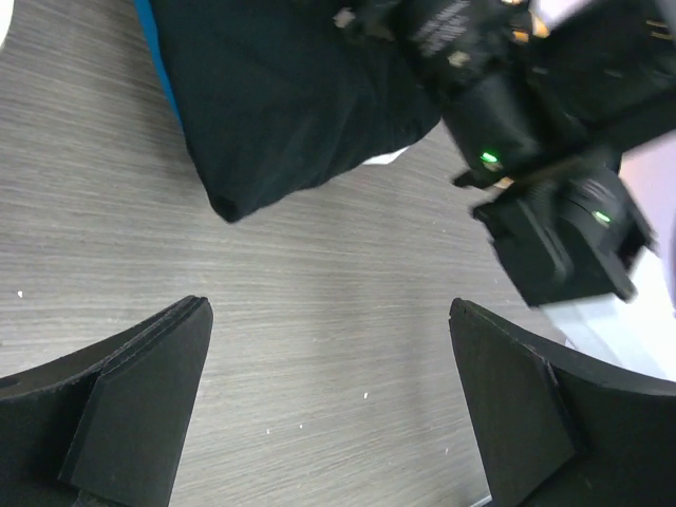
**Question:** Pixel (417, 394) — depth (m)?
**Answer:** 0.476 m

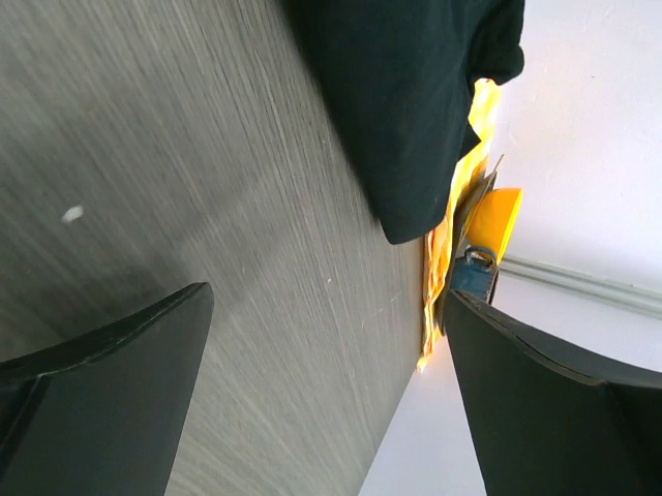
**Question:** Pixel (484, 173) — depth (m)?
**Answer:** 0.580 m

